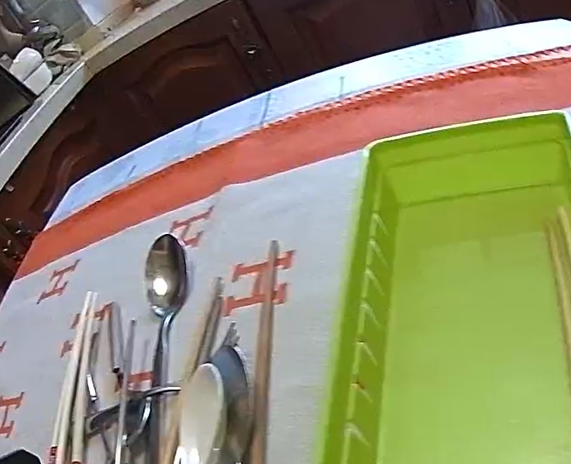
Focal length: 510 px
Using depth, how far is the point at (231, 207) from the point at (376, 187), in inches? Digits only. 6.2
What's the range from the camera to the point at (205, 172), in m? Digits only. 0.480
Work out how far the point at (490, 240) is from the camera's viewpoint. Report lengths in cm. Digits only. 25.9
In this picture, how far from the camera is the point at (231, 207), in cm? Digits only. 40.8
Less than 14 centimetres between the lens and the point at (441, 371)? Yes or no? No.
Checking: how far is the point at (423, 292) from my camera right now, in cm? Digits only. 25.4
